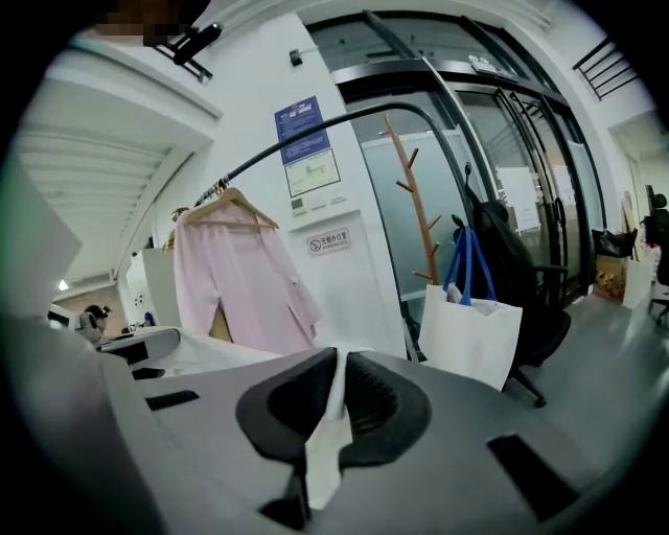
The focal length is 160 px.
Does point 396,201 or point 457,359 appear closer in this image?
point 457,359

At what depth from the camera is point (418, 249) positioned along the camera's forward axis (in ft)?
3.680

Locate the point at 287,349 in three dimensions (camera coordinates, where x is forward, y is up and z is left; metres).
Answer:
(0.576, -0.317, 0.203)

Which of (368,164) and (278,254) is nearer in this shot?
(278,254)

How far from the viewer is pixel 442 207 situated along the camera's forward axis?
102.8 centimetres

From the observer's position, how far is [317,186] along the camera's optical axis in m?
0.808

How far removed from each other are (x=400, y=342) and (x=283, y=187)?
116.6 centimetres

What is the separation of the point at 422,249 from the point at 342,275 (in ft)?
2.228

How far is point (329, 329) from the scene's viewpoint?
96.8cm

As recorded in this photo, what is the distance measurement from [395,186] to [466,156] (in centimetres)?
70.5

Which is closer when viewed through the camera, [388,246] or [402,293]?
[388,246]

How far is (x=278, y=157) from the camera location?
0.821 meters

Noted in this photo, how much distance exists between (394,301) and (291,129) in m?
1.225

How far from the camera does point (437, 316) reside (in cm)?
44.1

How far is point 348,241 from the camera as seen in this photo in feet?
2.855

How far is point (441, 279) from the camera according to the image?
1.127 meters

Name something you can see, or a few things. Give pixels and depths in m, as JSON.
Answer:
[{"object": "white blue-handled tote bag", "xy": [470, 328], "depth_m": 0.318}, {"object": "pale pink hanging shirt", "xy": [240, 281], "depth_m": 0.455}]

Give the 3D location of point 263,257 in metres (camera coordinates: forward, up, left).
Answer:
(0.611, 0.051, 0.307)
